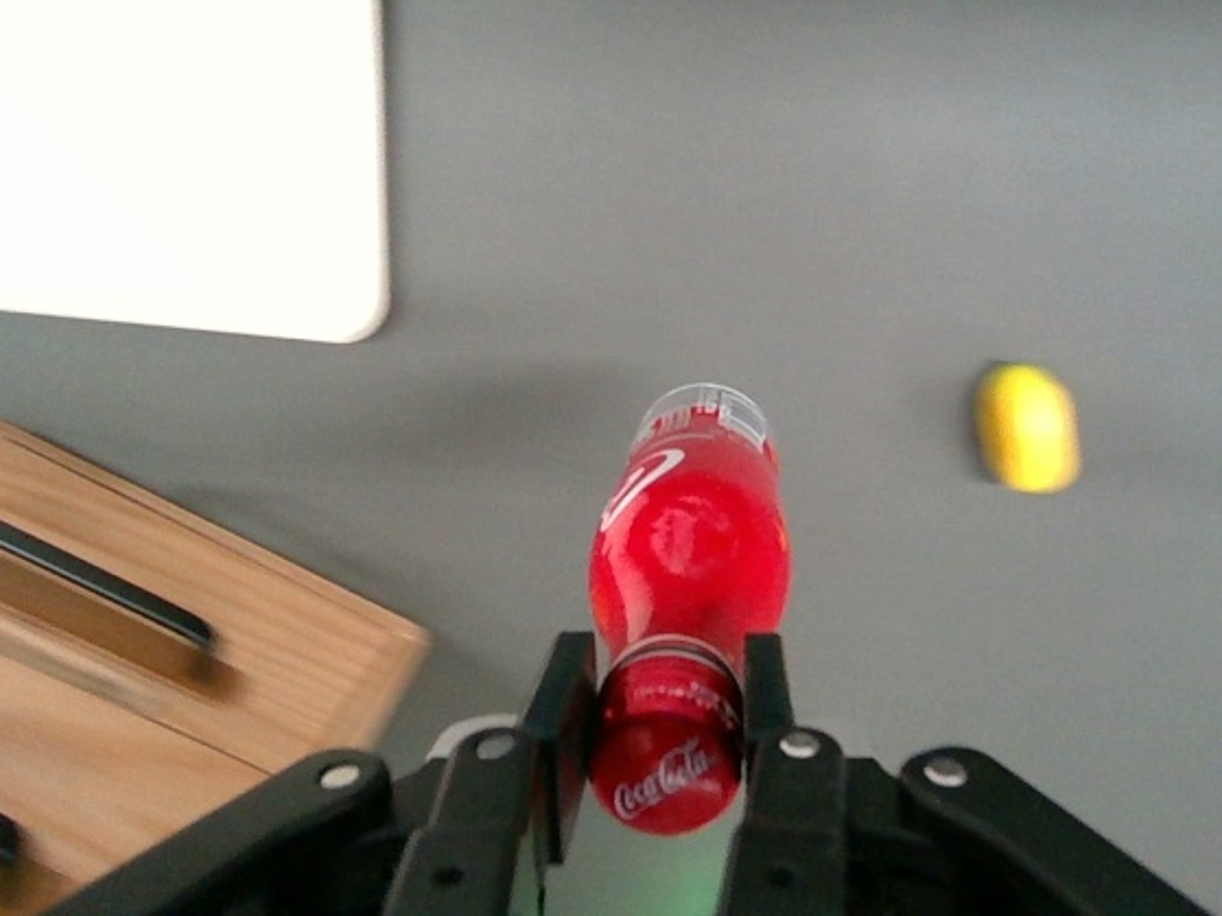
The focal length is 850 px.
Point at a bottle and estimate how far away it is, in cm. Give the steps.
Position in the image: (691, 565)
Opposite edges: (593, 609), (781, 609)
Size in the image = 781 - 593 = 188 px
Physical size ≈ 4.1 cm
Distance from the camera = focal length · physical size / size in the image = 850 · 4.1 / 188 = 18.5 cm
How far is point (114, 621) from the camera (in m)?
0.479
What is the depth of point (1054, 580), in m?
0.610
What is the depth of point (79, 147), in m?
0.509
